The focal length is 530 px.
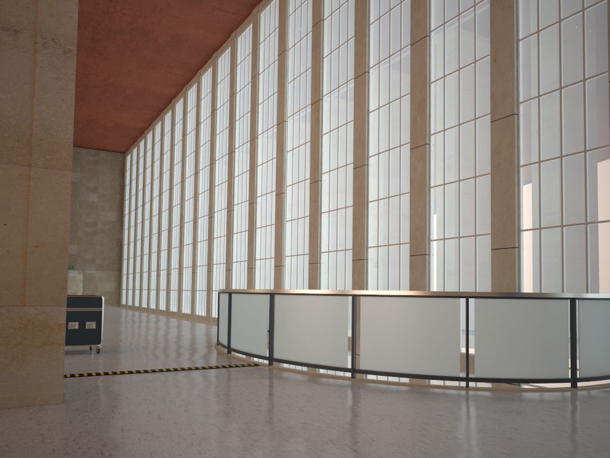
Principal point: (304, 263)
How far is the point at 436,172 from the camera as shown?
16412 mm

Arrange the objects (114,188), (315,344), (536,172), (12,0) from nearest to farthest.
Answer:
(12,0) → (315,344) → (536,172) → (114,188)

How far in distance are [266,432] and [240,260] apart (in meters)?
23.7

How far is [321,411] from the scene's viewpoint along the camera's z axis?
7604mm

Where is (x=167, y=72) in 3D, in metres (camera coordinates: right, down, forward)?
(-9.89, -13.75, 37.96)

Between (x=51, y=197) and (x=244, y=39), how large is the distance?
2575 centimetres

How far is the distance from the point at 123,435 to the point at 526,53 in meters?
13.2

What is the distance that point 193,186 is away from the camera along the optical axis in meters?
38.1

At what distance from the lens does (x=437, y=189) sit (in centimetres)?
1637

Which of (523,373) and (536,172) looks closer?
(523,373)

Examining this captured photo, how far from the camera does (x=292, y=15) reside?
25438 millimetres

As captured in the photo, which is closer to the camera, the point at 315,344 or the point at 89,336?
the point at 315,344

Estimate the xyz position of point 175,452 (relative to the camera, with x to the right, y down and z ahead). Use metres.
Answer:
(-1.37, 2.00, 5.58)

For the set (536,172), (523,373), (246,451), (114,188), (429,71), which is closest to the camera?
(246,451)

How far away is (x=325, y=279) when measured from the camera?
21896 mm

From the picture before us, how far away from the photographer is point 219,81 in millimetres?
34161

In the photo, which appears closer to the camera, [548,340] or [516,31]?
[548,340]

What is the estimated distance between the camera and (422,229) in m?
16.7

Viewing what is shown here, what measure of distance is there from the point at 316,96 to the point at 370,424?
18445mm

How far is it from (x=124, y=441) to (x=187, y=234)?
111 ft

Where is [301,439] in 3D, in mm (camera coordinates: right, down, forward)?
(-45, 2055, 6175)

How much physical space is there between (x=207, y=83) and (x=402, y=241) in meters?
24.1

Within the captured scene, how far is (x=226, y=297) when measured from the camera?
14667 mm
